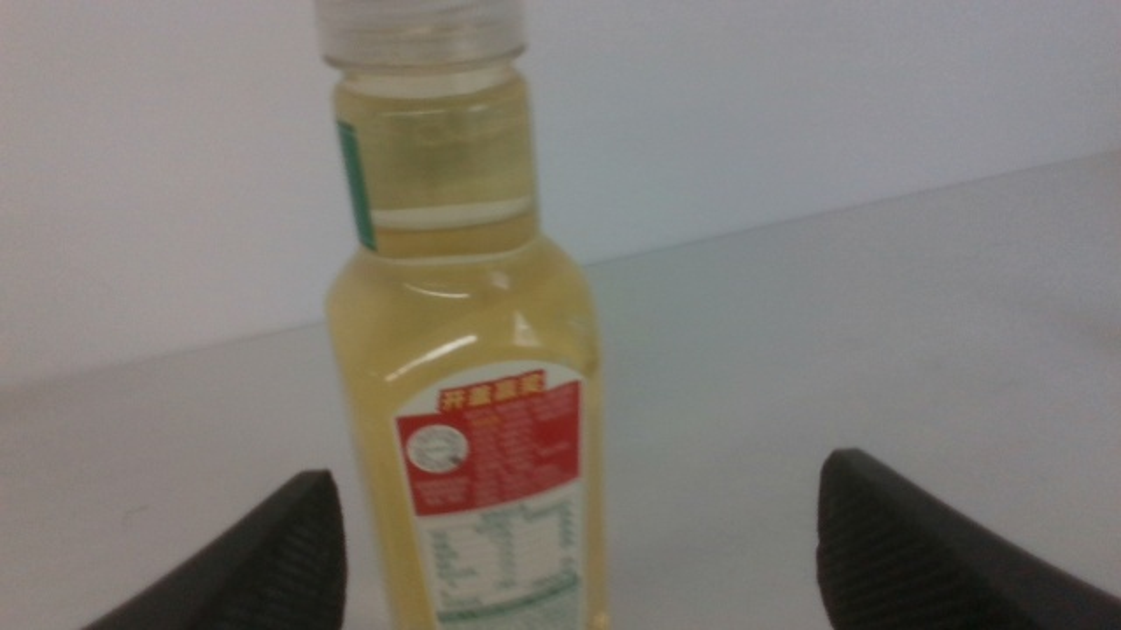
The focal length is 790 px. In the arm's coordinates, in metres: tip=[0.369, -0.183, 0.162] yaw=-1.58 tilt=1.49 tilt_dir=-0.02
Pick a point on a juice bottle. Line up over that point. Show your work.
Juice bottle: at (465, 403)
Spot straight below the gripper: below the image
Gap right in the image ≈ -0.025 m
Gap up in the image ≈ 0.051 m
Image right, in the arm's axes = (cos(yaw), sin(yaw)) = (cos(-1.58), sin(-1.58)) = (-0.009, -1.000)
Image up, in the arm's axes = (-sin(yaw), cos(yaw)) = (1.000, -0.009)
Move = gap right × image right + gap up × image up = -0.025 × (-0.009, -1.000) + 0.051 × (1.000, -0.009) = (0.051, 0.025) m
New position = tip + move = (0.369, -0.183) + (0.051, 0.025) = (0.420, -0.158) m
Length of the move = √(0.051² + 0.025²) = 0.057 m
Lined up to begin with (within 0.02 m)? 0.057 ≥ 0.02, so no
